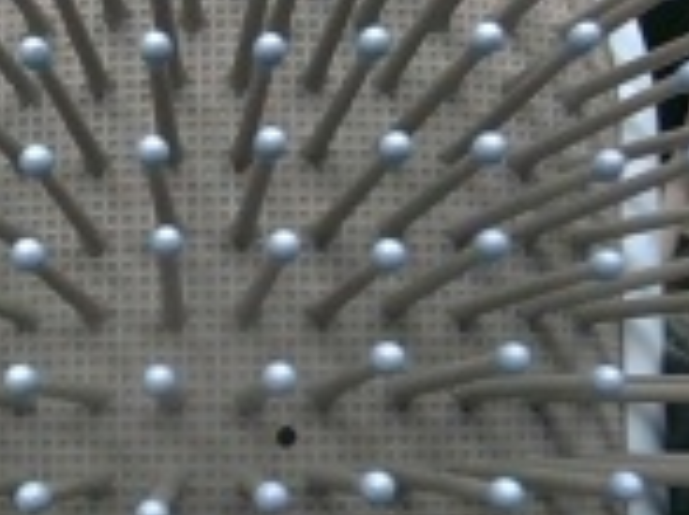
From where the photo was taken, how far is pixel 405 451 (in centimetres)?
8.5

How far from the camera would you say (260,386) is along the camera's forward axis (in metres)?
0.080

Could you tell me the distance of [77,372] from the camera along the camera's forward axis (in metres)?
0.081

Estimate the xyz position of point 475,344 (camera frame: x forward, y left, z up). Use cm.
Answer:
(8.9, -1.1, -0.7)

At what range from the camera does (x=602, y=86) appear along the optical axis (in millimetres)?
92

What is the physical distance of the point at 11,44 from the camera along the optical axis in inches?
3.35

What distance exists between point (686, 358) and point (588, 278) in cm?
1.1

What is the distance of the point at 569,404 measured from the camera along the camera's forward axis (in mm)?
88

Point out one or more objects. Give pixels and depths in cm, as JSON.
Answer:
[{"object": "hairbrush", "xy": [274, 381], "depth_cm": 7.9}]

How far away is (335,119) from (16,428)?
36 mm

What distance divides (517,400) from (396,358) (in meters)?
0.016

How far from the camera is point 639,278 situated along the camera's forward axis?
8.7 cm

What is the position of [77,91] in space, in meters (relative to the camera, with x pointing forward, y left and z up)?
(0.085, 0.023, 0.014)

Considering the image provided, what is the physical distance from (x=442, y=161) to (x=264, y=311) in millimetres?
20

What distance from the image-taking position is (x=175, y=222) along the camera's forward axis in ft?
0.264
